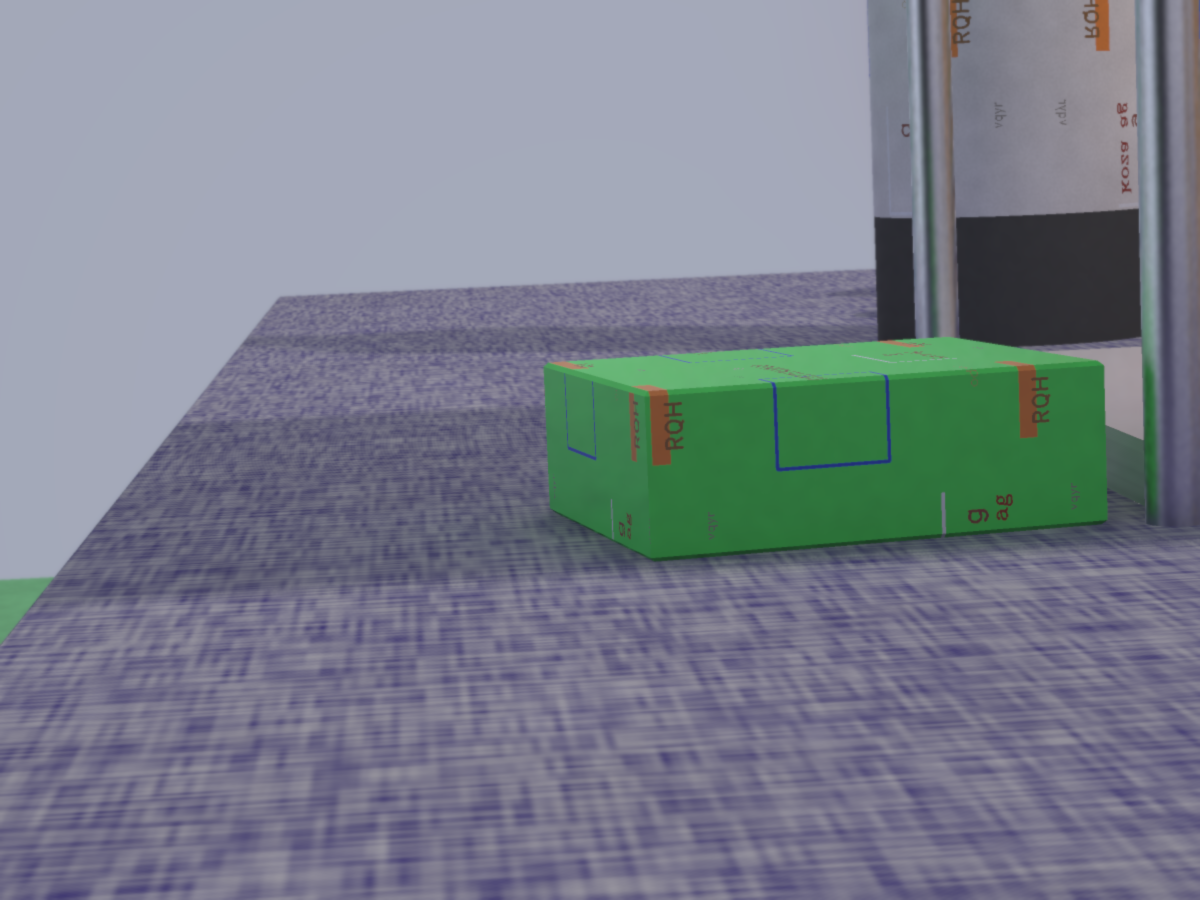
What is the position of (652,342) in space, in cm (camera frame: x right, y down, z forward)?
(1.8, -3.6, 93.4)

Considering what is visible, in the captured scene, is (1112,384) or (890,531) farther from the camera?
(1112,384)

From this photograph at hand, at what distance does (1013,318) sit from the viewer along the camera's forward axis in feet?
2.80

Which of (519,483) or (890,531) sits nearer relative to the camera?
(890,531)

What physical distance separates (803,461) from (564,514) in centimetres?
6.6

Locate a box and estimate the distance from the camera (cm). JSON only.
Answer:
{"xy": [825, 445], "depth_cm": 46.7}

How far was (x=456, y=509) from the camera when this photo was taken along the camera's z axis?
0.54 m

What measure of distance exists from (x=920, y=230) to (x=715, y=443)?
23.7 centimetres

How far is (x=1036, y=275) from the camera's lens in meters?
0.85

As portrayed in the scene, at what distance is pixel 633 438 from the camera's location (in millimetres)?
466

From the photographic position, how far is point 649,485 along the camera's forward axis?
0.46 metres

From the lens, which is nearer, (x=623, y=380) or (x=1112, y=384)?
(x=623, y=380)

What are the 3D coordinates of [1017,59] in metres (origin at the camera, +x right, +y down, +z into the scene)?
(0.126, -0.118, 0.844)

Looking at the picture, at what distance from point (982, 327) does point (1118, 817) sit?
1.909ft

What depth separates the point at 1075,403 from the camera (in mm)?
478

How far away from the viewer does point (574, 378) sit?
502 mm

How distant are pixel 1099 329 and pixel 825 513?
0.41m

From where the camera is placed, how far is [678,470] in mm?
460
